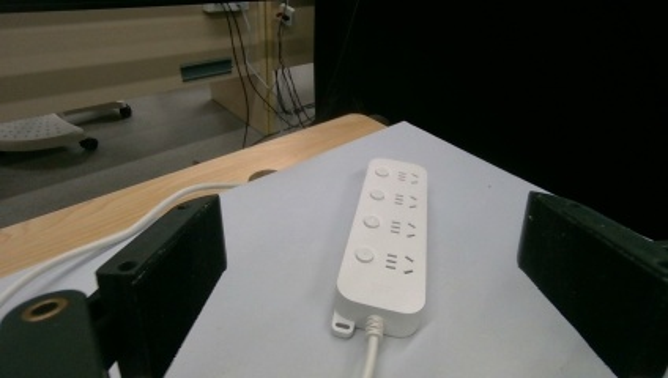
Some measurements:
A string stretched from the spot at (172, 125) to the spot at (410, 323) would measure 1.8 m.
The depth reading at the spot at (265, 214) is 0.4 m.
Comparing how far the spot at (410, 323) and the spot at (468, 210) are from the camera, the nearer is the spot at (410, 323).
